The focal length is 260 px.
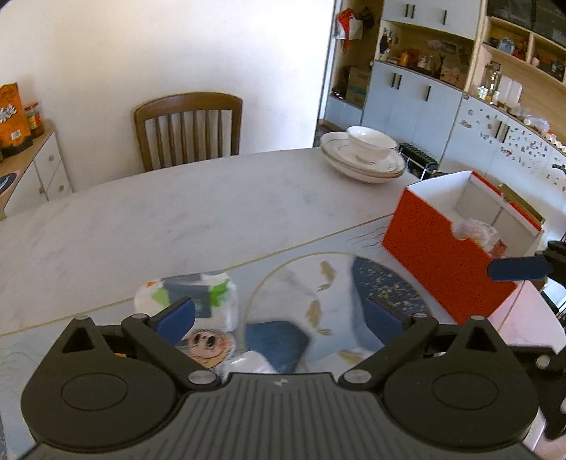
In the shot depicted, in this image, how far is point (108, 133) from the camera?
86.7 centimetres

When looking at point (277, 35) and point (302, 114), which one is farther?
point (302, 114)

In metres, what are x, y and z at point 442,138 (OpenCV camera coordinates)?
(1.306, -0.782, 1.742)

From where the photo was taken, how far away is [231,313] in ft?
0.829

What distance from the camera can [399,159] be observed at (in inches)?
22.03

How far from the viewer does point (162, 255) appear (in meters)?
0.339

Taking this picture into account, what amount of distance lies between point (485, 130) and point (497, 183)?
0.397 metres

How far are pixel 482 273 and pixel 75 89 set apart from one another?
1.269m

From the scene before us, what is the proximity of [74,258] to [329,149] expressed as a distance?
0.520 meters

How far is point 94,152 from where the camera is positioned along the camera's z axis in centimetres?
87.8

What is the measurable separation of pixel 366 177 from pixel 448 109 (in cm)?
181.5

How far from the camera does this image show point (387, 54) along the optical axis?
2.009 metres

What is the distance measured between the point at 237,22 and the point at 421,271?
111.1 cm

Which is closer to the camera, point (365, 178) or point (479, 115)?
point (365, 178)

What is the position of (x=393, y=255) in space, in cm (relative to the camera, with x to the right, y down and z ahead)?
(17.4, 3.0, 38.2)

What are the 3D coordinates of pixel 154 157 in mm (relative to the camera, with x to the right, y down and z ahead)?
(-544, -336, 1021)

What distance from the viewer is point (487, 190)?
418 mm

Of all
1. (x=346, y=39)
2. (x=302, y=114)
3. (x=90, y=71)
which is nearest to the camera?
(x=90, y=71)

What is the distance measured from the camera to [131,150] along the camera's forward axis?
97.2cm

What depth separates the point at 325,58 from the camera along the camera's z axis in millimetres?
1103

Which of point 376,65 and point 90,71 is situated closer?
point 90,71

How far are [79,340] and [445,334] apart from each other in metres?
0.131

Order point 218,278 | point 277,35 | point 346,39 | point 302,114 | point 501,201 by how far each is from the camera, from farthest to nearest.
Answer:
point 346,39 → point 302,114 → point 277,35 → point 501,201 → point 218,278
